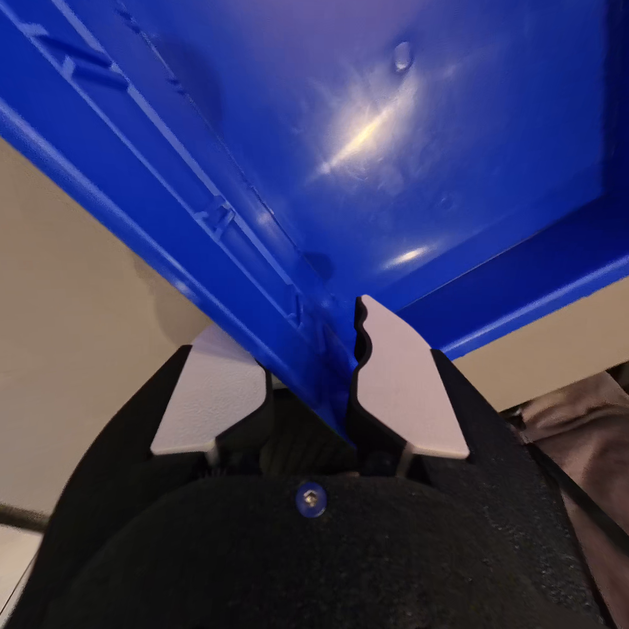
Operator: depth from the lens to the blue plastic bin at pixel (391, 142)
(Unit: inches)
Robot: About 5.6 inches.
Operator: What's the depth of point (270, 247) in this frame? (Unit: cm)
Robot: About 12.7 centimeters.
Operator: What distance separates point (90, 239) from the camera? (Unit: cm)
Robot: About 15.4 centimeters.
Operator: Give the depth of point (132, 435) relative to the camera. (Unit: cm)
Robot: About 6.4 centimeters.
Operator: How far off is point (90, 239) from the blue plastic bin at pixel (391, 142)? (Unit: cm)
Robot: About 17.9 centimeters.
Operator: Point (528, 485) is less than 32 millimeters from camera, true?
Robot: No.
